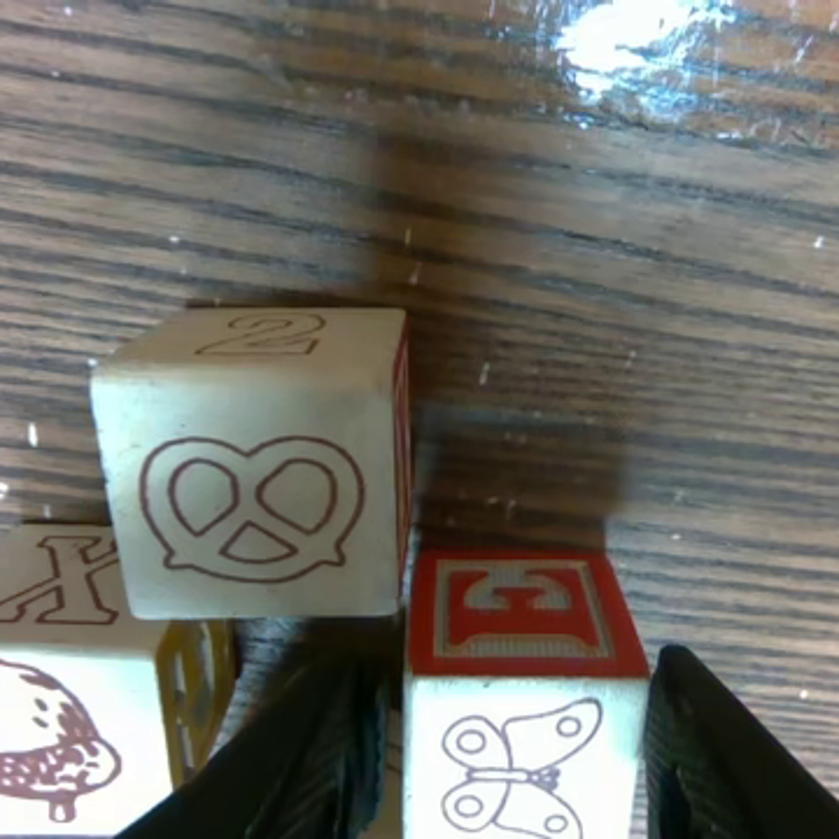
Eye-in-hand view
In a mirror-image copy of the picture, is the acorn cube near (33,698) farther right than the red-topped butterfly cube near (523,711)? yes
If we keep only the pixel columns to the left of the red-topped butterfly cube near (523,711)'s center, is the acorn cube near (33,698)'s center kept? yes
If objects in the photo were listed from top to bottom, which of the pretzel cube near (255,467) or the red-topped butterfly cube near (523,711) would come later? the red-topped butterfly cube
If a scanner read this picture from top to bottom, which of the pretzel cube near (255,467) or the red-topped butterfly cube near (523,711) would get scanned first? the pretzel cube
